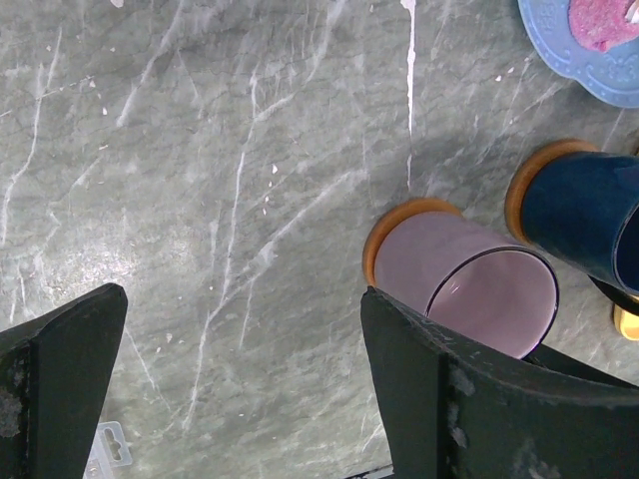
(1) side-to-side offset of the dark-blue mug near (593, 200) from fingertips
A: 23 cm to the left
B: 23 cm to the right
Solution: B
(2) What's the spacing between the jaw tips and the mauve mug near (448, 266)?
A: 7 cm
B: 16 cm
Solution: B
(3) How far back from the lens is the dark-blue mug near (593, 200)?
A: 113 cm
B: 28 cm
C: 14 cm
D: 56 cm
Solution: B
